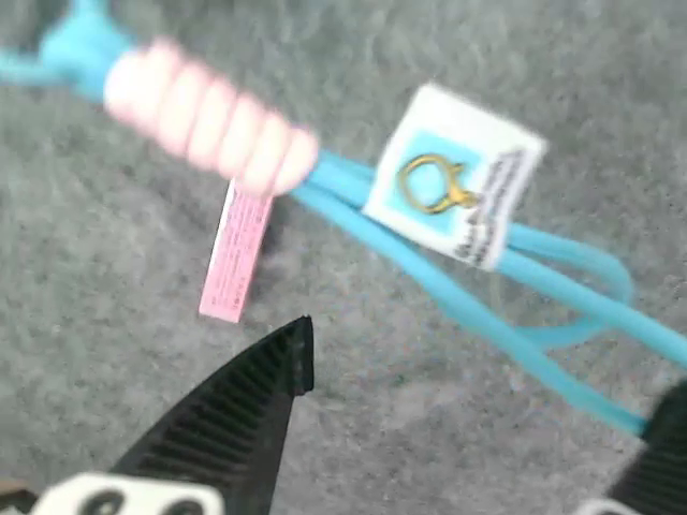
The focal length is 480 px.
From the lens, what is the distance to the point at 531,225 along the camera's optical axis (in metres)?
0.202

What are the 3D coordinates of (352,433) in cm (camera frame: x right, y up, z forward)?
(0.0, -8.1, 22.4)

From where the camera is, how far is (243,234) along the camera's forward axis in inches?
7.19

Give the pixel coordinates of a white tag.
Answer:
(456, 177)

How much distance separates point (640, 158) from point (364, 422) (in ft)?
0.535

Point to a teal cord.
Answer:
(451,295)

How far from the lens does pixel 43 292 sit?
0.193m

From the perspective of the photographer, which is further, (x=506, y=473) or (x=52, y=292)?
(x=506, y=473)

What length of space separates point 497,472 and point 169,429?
19.6cm

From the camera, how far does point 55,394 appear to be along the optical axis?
207 millimetres

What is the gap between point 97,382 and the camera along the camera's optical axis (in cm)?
20.7

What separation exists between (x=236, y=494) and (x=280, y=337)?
4.7 cm

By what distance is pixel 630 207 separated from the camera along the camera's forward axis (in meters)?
0.203

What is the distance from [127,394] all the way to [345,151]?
0.458 feet

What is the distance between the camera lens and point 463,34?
17.8 cm

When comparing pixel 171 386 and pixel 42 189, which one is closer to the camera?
pixel 42 189

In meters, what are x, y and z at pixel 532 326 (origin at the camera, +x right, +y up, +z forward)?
(0.080, -0.031, 0.215)

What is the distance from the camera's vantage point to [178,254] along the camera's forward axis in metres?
0.193
